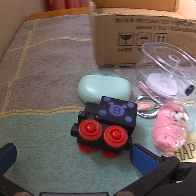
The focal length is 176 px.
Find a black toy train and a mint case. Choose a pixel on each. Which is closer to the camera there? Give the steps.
Black toy train: pixel (105, 126), depth ≈ 14.7 cm
Mint case: pixel (104, 89), depth ≈ 18.4 cm
Compare the depths: 14.7 < 18.4
Closer: black toy train
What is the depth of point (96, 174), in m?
0.144
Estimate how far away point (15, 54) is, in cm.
29.1
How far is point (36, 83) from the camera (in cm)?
22.9
